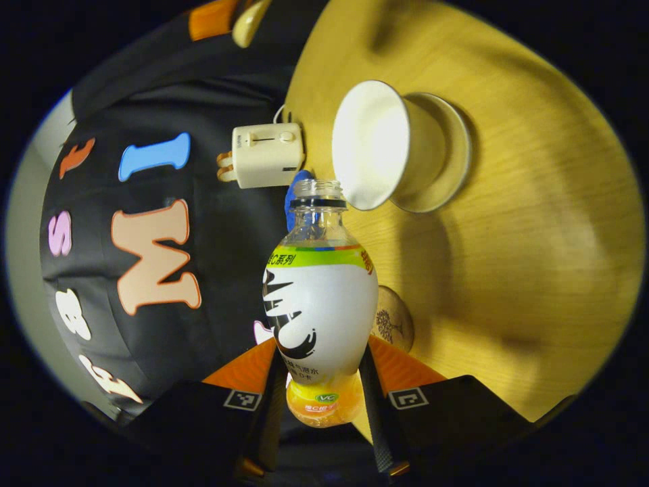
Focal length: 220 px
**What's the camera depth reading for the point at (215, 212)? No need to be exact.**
64 cm

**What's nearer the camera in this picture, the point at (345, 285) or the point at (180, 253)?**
The point at (345, 285)

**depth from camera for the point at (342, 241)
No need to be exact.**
10 cm

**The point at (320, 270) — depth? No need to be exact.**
9 cm

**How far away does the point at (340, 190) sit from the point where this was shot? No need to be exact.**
10 cm

